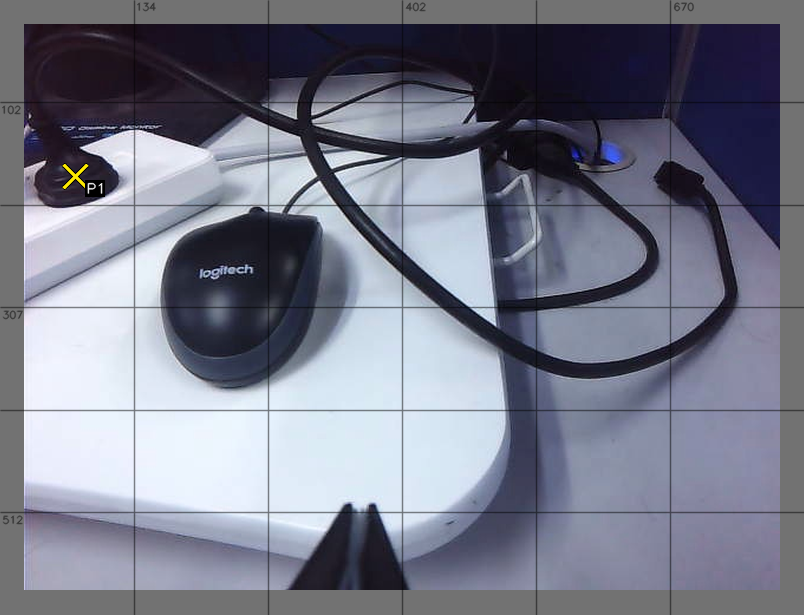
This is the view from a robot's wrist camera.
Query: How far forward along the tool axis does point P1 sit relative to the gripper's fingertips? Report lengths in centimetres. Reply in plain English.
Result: Around 20 cm to go.
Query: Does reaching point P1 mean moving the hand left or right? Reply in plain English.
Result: Confirmed: left.
